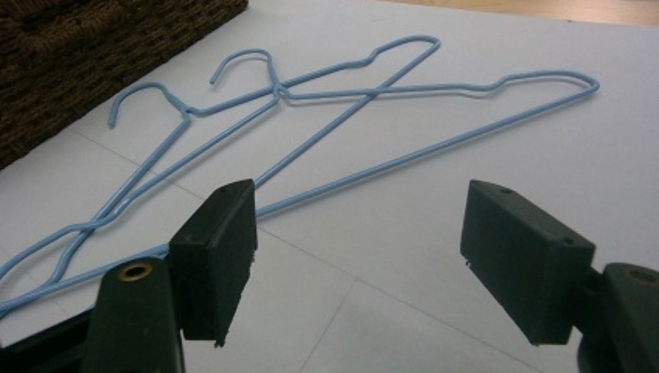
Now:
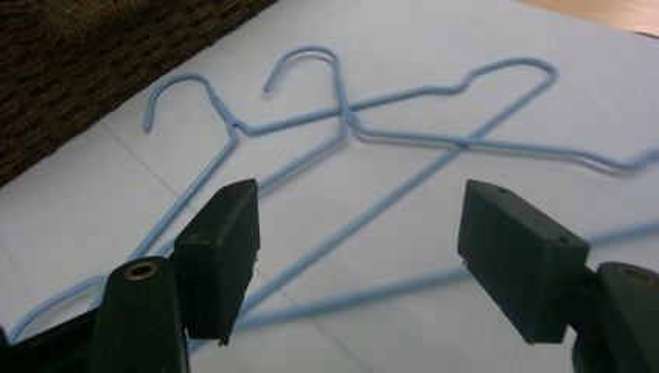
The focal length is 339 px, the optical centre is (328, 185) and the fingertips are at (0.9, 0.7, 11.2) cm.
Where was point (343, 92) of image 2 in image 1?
[276, 75]
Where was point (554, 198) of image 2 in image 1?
[441, 117]
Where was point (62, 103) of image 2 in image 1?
[34, 109]
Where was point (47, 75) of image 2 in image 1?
[20, 84]
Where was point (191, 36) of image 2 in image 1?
[147, 54]
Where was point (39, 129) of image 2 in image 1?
[13, 132]
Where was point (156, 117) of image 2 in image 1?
[119, 116]
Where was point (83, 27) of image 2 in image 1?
[52, 42]
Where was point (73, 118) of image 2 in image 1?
[44, 123]
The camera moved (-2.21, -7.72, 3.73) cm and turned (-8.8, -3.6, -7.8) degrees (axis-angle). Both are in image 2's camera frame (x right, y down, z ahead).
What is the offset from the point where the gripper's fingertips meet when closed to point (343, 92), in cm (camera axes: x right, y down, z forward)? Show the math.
Same point in image 1: (276, 75)
Lens distortion: small
Corrected for the turn = (276, 75) rotated by (8.8, 3.6, 7.8) degrees = (315, 10)
Shift in y = 10 - 92 = -82 px
Pixels from centre = 10 - 185 = -175 px
Depth = (focal length * move down - pixels from centre * move ahead) / shift = (339 * (-7.72) - (-175) * 3.73) / (-82) = (-2617.08 - (-652.75)) / (-82) = -1964.33 / (-82) = 24.0 cm
Right of the camera = (x - centre x) * depth / focal length = (343 - 328) * 24.0 / 339 = 1.1 cm
Down from the camera = (y - centre y) * depth / focal length = (92 - 185) * 24.0 / 339 = -6.6 cm
From the fingertips = (right, down, depth) - fingertips = (1.1, -6.6, 24.0) - (0.9, 0.7, 11.2) = (0.2, -7.3, 12.8) cm
If I closed now, would that point be between the fingertips? no
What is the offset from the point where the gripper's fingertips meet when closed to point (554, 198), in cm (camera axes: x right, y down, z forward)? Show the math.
Same point in image 1: (441, 117)
Lens distortion: small
Corrected for the turn = (441, 117) rotated by (8.8, 3.6, 7.8) degrees = (483, 77)
Shift in y = 77 - 198 = -121 px
Pixels from centre = 77 - 185 = -108 px
Depth = (focal length * move down - pixels from centre * move ahead) / shift = (339 * (-7.72) - (-108) * 3.73) / (-121) = (-2617.08 - (-402.84)) / (-121) = -2214.24 / (-121) = 18.3 cm
Right of the camera = (x - centre x) * depth / focal length = (554 - 328) * 18.3 / 339 = 12.2 cm
Down from the camera = (y - centre y) * depth / focal length = (198 - 185) * 18.3 / 339 = 0.7 cm
From the fingertips = (right, down, depth) - fingertips = (12.2, 0.7, 18.3) - (0.9, 0.7, 11.2) = (11.3, 0.0, 7.1) cm
If I closed now, would that point be between the fingertips? no
